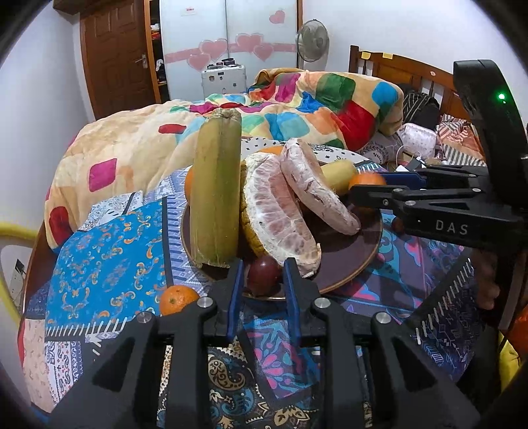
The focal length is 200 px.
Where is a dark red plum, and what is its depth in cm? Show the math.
Position in the image: (263, 275)
Opposite edges: (263, 297), (265, 255)
Apparent size = √((265 − 263)² + (297 − 255)²) = 42 px
Actual size ≈ 2.8 cm
Distance from the camera = focal length × actual size / apparent size = 200 × 2.8 / 42 = 13.3 cm
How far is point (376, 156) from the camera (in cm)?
60.2
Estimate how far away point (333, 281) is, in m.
0.131
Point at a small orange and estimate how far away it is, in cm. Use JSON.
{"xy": [177, 299], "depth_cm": 12.1}
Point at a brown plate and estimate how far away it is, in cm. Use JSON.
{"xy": [350, 261], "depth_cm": 14.6}
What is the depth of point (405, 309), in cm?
12.3
